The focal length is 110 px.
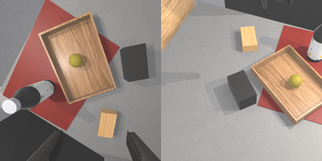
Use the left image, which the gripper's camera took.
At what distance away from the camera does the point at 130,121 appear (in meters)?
0.382

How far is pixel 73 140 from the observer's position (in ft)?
2.552

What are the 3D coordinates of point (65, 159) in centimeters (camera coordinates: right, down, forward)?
(-7.7, 44.9, 62.3)

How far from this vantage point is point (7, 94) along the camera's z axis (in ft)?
1.444

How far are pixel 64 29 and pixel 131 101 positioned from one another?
0.325 m

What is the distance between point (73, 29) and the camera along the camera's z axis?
36.1 centimetres

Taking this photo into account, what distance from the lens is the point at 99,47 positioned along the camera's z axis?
356 mm

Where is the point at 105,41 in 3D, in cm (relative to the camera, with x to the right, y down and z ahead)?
(8.2, -12.2, 35.4)

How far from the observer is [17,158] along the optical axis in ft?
1.699

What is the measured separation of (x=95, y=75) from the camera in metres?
0.373

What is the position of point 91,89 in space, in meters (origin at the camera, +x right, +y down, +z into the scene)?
(0.041, 0.033, 0.382)

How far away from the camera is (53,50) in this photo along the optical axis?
1.257 ft

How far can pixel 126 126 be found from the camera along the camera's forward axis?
15.28 inches

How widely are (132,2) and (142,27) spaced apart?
7.8cm
